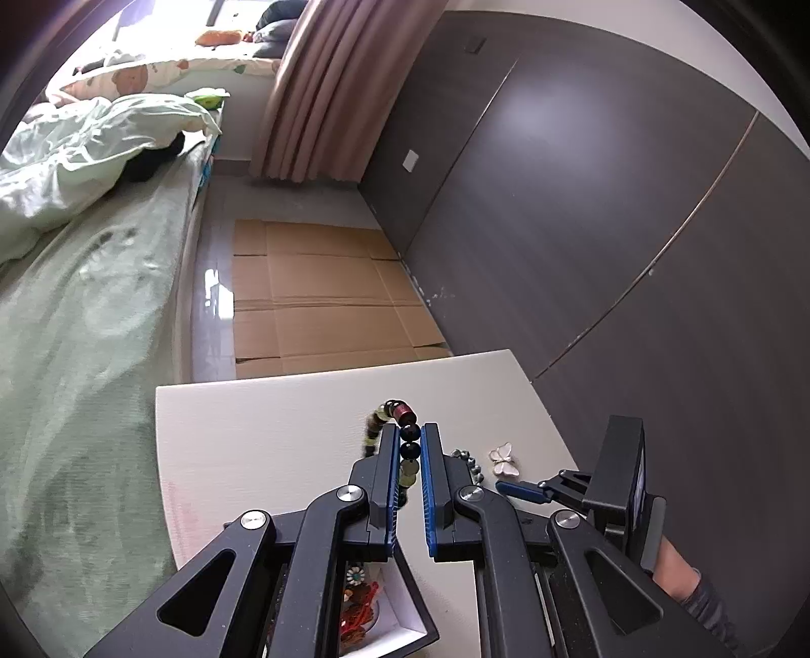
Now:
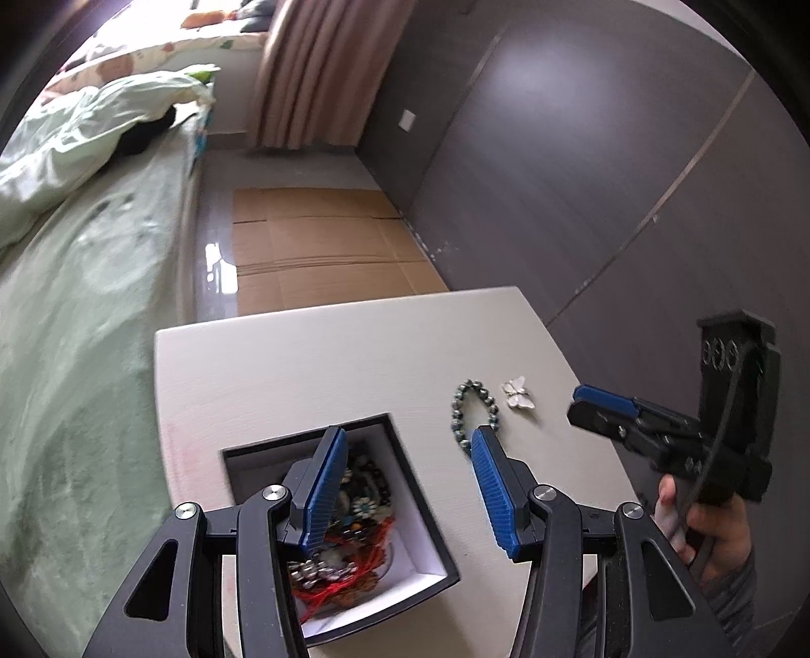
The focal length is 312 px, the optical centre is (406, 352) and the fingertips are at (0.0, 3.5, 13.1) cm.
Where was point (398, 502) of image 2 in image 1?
[385, 569]
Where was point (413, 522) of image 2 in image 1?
[398, 582]
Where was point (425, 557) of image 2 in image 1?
[407, 614]
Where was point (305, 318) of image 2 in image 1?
[303, 384]
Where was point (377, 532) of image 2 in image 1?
[366, 593]
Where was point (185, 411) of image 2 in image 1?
[185, 472]
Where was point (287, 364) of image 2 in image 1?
[284, 433]
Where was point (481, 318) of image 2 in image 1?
[472, 385]
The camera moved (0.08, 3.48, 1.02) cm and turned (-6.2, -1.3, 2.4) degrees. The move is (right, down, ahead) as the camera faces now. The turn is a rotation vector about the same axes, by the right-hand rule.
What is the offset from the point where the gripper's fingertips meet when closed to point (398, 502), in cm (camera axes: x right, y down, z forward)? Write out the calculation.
In image 1: (385, 569)
Lens distortion: too large to triangulate
Depth by eye ≈ 18.6 cm
Right of the camera ≈ -0.5 cm
Down from the camera ≈ 9.8 cm
Offset = (right, down, depth) − fingertips = (-0.5, 9.8, 18.6) − (0.0, 3.5, 13.1) = (-0.5, 6.3, 5.5) cm
Between the fingers? no
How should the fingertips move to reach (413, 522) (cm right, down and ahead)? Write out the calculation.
In image 1: (398, 582)
Lens distortion: too large to triangulate
Depth by eye ≈ 17.4 cm
Right of the camera ≈ 0.5 cm
Down from the camera ≈ 10.6 cm
Offset = (right, down, depth) − fingertips = (0.5, 10.6, 17.4) − (0.0, 3.5, 13.1) = (0.5, 7.1, 4.3) cm
Between the fingers? no
